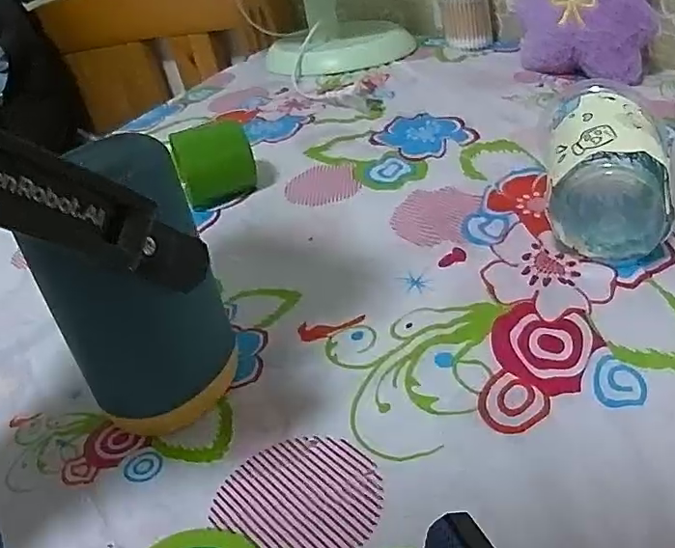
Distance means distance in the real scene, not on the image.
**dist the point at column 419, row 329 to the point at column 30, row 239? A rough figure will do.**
16cm

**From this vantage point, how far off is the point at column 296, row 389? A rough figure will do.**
24cm

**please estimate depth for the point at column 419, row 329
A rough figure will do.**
26cm

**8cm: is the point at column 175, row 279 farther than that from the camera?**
Yes

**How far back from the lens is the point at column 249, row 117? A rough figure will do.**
52cm

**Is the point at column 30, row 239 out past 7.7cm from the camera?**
Yes

